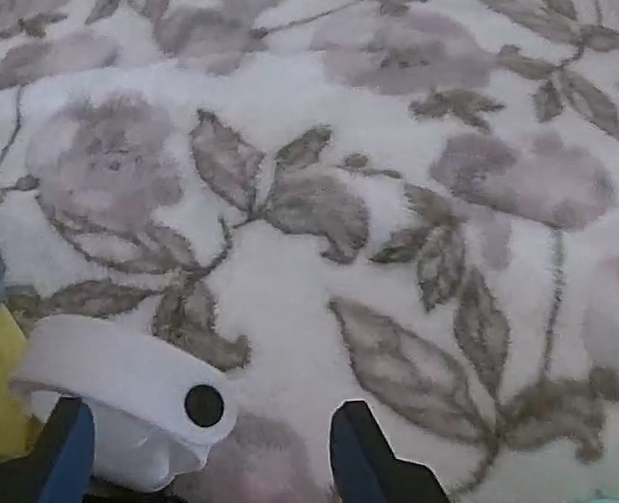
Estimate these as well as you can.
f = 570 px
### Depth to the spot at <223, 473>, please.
5.7 in or so.

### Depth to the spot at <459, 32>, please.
9.2 in or so.

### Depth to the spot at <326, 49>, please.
9.0 in or so.

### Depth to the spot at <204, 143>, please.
7.8 in or so.

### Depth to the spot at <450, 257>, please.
6.9 in or so.

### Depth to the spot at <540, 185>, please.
7.6 in or so.

